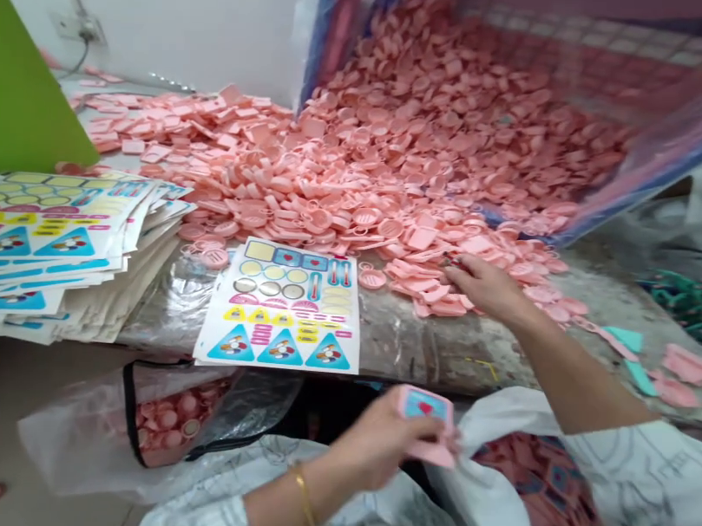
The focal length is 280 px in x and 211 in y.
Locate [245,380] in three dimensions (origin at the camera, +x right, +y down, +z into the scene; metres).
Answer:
(-0.184, 0.270, 0.451)

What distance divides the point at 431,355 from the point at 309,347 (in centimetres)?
18.7

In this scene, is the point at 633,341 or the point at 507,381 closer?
the point at 507,381

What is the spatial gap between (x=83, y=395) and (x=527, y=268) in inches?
34.82

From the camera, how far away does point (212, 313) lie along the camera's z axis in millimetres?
381

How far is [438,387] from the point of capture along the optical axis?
1.336ft

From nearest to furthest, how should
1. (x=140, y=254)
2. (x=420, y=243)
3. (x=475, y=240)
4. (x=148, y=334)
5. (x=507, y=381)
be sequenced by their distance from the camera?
(x=148, y=334)
(x=140, y=254)
(x=507, y=381)
(x=420, y=243)
(x=475, y=240)

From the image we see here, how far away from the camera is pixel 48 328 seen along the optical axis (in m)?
0.278

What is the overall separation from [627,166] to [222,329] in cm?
84.5

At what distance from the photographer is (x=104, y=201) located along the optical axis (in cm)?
36.9

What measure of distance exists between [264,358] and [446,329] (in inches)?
11.79

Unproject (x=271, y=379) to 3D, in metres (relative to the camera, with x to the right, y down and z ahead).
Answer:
(-0.137, 0.266, 0.453)

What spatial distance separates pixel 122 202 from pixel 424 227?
51.1 centimetres

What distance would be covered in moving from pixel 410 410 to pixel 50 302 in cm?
42.1

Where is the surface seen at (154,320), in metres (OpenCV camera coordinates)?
(-0.278, 0.108, 0.354)

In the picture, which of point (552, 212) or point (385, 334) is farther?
point (552, 212)

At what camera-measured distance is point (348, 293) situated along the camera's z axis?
46.9cm

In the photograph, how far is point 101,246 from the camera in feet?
0.983

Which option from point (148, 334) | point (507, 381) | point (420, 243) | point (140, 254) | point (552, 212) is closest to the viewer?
point (148, 334)

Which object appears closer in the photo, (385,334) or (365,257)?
(385,334)

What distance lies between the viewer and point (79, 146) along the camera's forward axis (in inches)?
19.64

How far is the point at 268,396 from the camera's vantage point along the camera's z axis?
43.3 centimetres

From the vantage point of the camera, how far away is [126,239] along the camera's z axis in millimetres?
319
